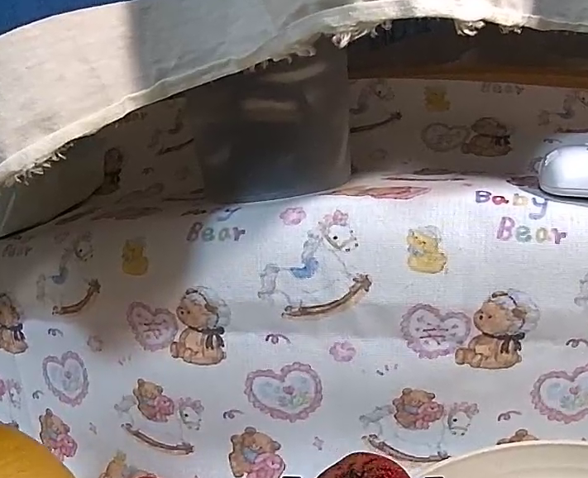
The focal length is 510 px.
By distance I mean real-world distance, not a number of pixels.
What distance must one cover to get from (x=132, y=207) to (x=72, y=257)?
0.161 feet

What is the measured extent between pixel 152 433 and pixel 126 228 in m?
0.11

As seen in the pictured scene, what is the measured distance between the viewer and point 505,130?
11.28 inches

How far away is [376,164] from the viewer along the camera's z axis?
0.29 m

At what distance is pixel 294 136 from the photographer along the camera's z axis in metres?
0.24

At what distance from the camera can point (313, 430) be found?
228mm

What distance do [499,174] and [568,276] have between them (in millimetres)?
83

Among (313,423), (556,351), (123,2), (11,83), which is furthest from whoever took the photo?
(313,423)

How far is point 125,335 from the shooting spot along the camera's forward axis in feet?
0.80

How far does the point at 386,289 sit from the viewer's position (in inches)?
7.99

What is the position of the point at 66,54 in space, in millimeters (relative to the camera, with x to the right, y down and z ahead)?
(-77, -66, 154)

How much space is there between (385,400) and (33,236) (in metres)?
0.21

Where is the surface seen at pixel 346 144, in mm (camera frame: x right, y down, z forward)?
(25, -49, 257)

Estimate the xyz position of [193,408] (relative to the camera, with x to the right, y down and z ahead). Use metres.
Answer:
(-0.052, 0.082, 0.239)

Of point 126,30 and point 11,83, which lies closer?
point 11,83

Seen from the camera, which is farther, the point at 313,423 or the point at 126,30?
the point at 313,423

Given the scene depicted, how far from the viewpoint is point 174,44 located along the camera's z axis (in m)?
0.18

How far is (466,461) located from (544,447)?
0.130 feet

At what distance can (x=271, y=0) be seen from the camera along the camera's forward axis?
6.14 inches

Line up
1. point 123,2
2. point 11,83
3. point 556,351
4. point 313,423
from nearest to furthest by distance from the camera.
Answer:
point 11,83 → point 123,2 → point 556,351 → point 313,423

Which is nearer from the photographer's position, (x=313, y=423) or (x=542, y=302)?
(x=542, y=302)

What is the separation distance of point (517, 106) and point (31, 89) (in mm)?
270

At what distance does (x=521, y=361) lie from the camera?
19.8 cm
